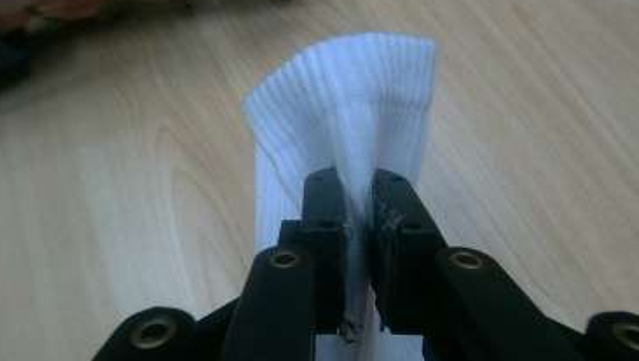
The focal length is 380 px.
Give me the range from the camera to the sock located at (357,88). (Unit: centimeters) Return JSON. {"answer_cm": 12.0}
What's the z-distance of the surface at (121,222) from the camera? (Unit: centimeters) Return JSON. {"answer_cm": 18.6}
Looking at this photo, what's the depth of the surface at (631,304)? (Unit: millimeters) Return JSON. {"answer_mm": 166}
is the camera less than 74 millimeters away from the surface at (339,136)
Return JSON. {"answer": false}
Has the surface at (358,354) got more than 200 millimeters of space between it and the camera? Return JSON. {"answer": false}
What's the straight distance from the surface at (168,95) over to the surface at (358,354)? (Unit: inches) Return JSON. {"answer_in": 7.0}
